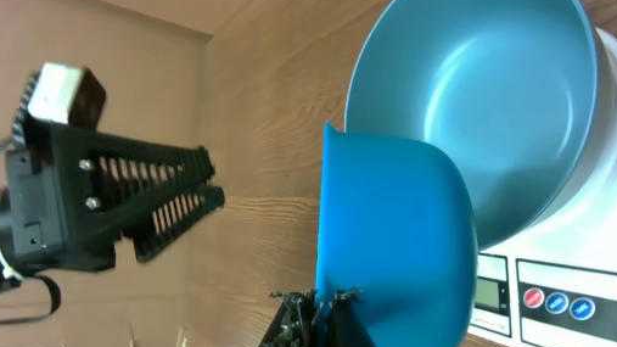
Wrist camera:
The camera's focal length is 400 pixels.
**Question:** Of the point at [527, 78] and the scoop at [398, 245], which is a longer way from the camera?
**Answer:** the point at [527, 78]

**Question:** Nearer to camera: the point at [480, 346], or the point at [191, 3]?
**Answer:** the point at [480, 346]

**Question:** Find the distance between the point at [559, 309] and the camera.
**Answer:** 23.2 cm

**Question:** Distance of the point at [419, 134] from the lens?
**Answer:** 29.6 cm

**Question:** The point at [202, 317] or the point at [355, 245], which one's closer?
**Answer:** the point at [355, 245]

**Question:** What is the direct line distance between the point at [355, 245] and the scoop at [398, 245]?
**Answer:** 1.1 cm

